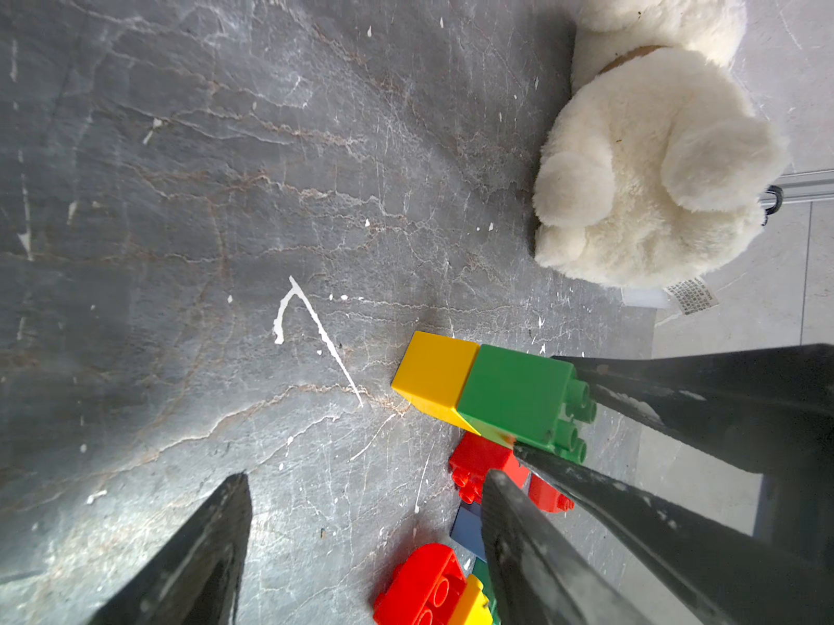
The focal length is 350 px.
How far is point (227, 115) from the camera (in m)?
0.12
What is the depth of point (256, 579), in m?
0.14
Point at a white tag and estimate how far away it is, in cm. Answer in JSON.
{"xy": [695, 298], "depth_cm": 27.2}
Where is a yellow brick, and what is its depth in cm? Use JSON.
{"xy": [434, 370], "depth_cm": 17.3}
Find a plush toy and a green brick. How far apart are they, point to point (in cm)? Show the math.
Plush toy: at (663, 157), depth ≈ 22.6 cm
Green brick: at (524, 396), depth ≈ 14.2 cm
Gap in the image plane ≈ 17.8 cm
Depth gap = 22.6 − 14.2 = 8.4 cm
Distance = √(gap in the image plane² + depth gap²) = √(17.8² + 8.4²) = 19.7 cm
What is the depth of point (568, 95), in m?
0.31
